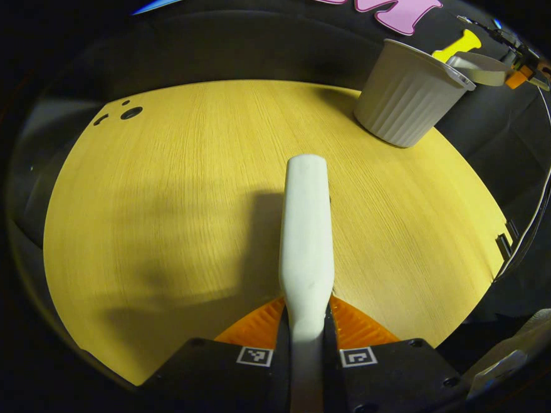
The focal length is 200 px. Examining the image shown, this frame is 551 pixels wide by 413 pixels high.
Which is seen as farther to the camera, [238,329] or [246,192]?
[246,192]

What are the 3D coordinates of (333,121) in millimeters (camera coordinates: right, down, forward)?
(105, -184, 338)

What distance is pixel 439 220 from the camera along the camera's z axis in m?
0.247

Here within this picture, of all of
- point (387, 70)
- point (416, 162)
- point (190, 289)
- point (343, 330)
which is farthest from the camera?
point (416, 162)

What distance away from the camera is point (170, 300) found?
15.0 centimetres

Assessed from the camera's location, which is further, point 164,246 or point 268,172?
point 268,172

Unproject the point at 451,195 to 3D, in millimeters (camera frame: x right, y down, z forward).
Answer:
(351, -27, 289)

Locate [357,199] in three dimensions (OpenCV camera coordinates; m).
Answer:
(0.106, -0.010, 0.244)

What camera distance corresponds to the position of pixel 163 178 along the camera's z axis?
216 mm

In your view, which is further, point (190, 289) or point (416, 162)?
point (416, 162)

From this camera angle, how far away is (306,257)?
0.108 m

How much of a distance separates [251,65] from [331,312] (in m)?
0.494

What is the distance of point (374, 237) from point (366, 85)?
33.1 centimetres

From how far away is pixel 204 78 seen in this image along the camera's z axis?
0.349 m

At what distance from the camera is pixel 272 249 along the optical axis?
192mm

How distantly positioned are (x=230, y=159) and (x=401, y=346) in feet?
0.859

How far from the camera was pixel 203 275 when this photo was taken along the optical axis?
16.8 cm

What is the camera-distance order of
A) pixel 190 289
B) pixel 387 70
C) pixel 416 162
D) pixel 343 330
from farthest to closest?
pixel 416 162 > pixel 387 70 > pixel 190 289 > pixel 343 330

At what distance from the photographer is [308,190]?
0.435ft

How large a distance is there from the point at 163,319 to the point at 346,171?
11.88 inches

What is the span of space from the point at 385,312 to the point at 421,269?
0.088 meters

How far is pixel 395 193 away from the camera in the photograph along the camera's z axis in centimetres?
26.3

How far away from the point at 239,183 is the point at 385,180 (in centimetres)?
21.7
